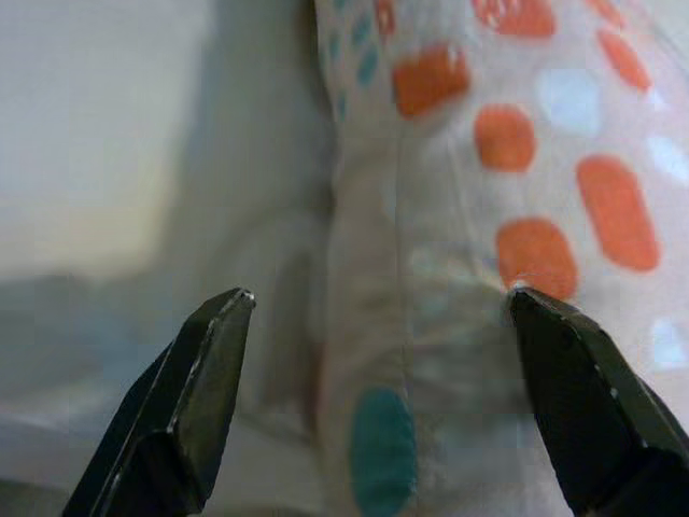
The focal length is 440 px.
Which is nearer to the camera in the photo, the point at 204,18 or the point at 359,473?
the point at 359,473

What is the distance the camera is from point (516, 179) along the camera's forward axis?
116 millimetres

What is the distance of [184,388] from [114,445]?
0.49 inches

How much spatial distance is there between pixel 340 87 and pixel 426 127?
67 millimetres

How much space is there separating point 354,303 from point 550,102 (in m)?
0.081

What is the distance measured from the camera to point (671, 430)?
6.7 centimetres

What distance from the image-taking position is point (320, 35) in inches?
8.41

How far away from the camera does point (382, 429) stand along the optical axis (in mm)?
109

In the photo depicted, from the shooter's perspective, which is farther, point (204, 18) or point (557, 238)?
point (204, 18)

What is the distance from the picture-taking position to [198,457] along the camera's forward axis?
0.247 feet

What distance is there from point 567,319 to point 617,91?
0.286ft

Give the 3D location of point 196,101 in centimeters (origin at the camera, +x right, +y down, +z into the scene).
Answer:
(-7.2, -7.3, 20.7)

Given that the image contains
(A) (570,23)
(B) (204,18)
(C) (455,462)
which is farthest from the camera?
(B) (204,18)

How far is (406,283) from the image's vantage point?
119 millimetres

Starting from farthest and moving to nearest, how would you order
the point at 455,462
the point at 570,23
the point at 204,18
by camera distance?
1. the point at 204,18
2. the point at 570,23
3. the point at 455,462

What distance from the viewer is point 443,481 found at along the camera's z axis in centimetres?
9.9

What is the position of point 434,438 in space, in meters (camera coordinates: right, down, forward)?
(0.020, 0.042, 0.102)

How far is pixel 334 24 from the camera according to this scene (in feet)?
0.641

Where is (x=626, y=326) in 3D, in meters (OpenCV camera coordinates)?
(0.069, 0.017, 0.108)

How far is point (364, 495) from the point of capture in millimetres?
108

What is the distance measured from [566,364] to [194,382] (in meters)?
0.069

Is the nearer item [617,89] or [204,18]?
[617,89]

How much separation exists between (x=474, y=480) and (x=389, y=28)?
142 mm
